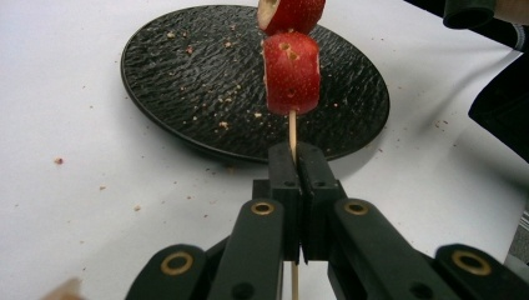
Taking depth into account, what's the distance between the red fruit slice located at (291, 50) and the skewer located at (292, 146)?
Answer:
1.4in.
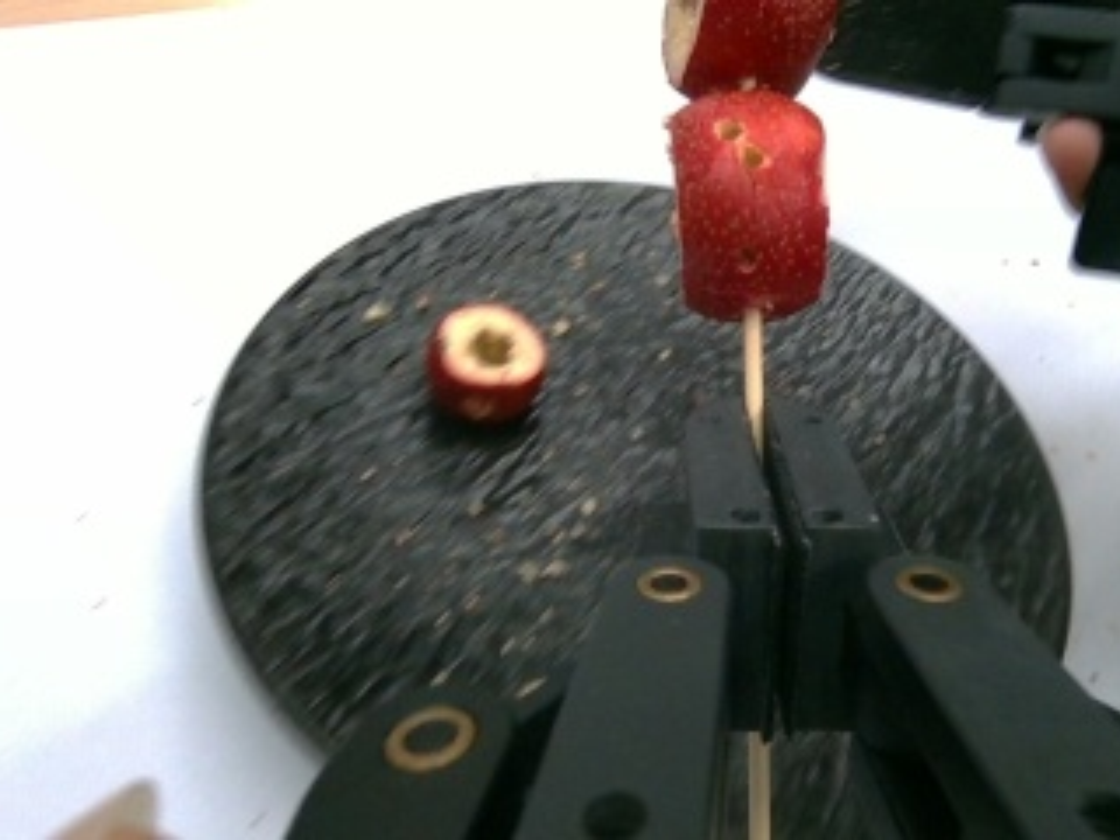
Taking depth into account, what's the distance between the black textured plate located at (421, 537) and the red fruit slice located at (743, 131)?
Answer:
4.7in.
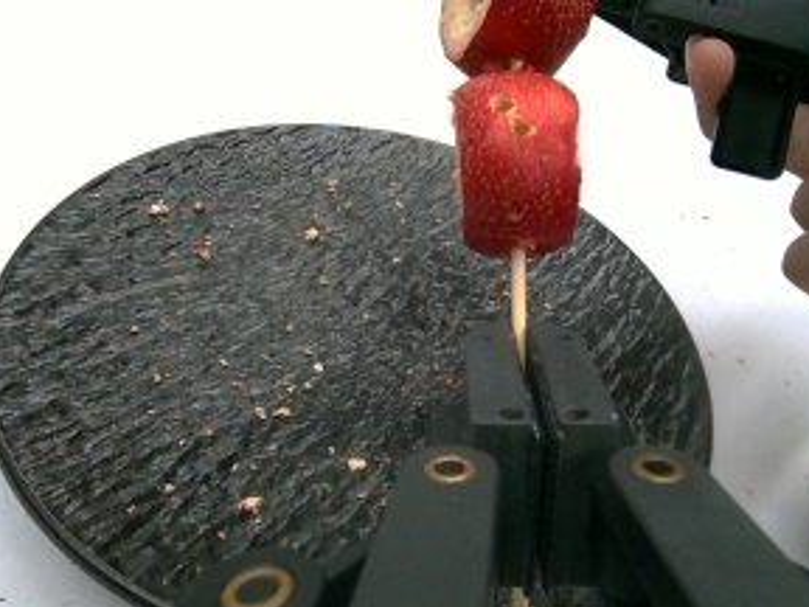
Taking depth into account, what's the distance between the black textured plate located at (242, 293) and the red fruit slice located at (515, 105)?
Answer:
5.0in.
